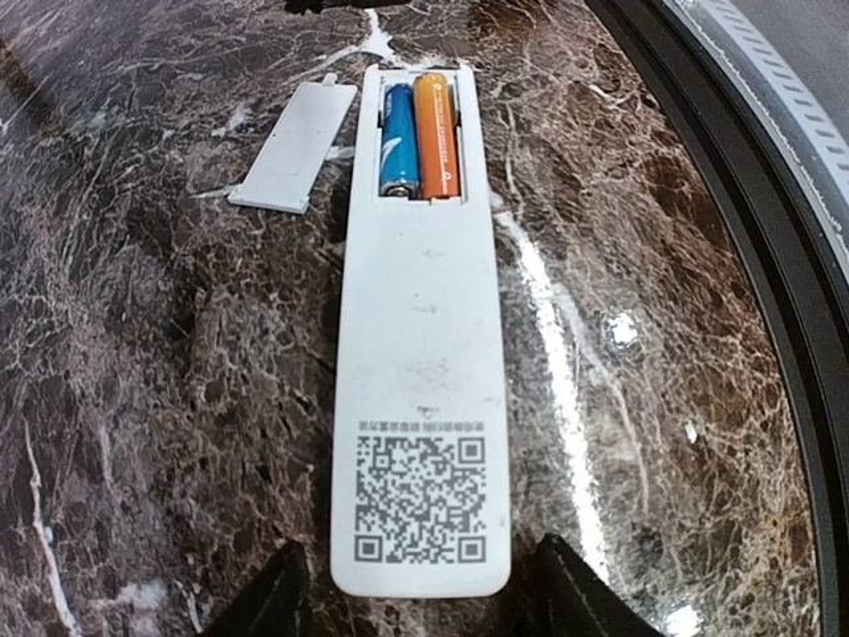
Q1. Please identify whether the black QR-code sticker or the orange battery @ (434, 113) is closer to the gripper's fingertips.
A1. The black QR-code sticker.

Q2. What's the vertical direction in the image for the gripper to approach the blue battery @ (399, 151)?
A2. Up.

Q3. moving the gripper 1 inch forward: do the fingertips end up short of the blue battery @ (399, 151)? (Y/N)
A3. Y.

